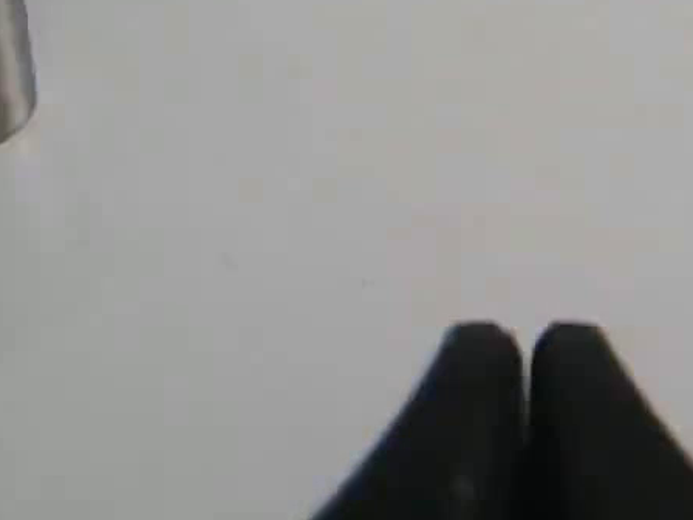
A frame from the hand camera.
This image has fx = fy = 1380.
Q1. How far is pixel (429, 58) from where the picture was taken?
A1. 512 millimeters

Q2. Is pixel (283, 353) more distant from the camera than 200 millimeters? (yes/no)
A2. yes

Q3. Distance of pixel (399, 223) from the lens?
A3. 433 millimeters

